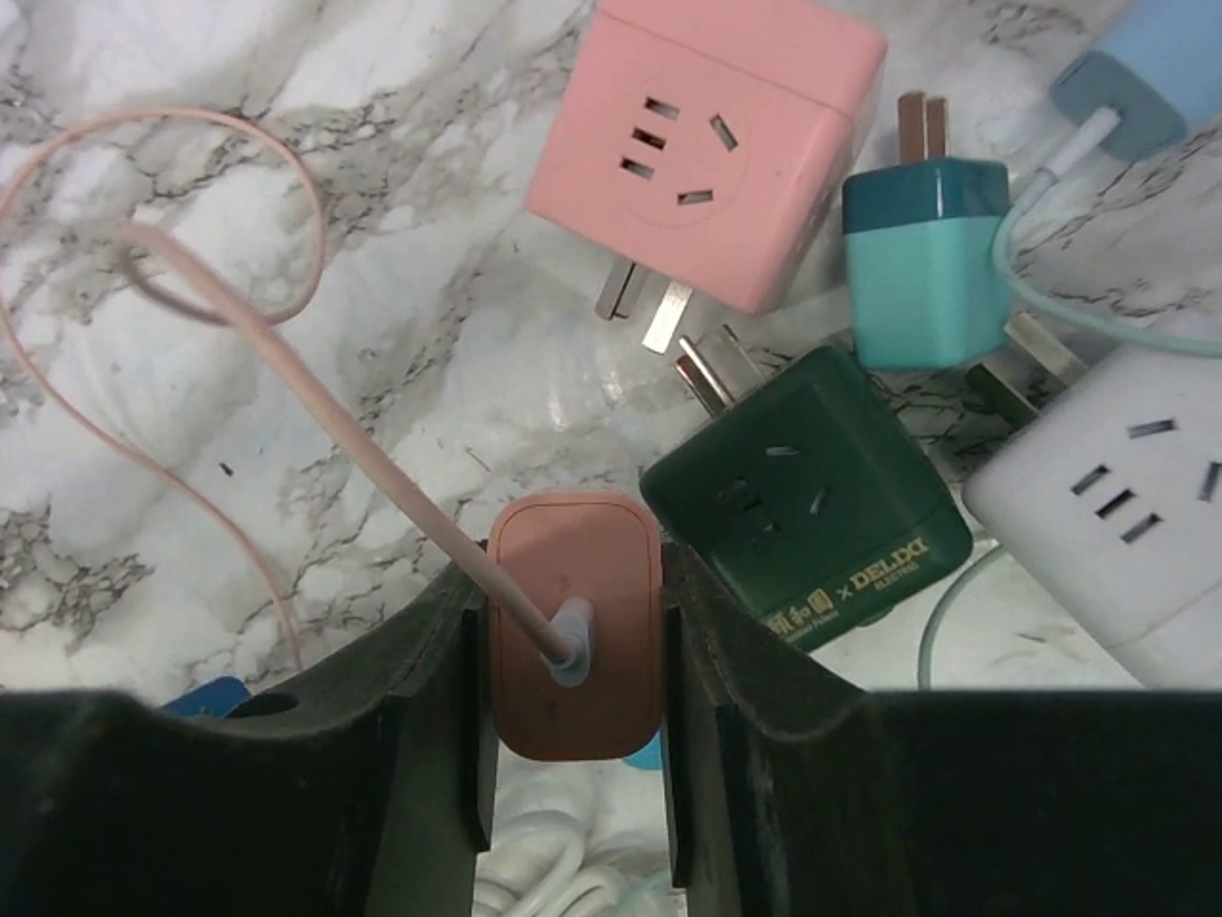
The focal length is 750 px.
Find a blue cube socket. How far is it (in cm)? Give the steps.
Location: (930, 300)
Endpoints: (926, 161), (929, 367)
Size in pixels = sqrt((929 - 926)^2 + (367 - 161)^2) = 206 px
True size: about 4.4 cm
Distance = focal length * true size / size in pixels = 750 * 4.4 / 206 = 16.0 cm
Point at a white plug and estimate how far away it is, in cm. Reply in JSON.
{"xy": [1100, 497], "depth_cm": 14.7}
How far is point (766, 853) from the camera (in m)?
0.06
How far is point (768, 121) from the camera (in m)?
0.15
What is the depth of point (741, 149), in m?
0.15
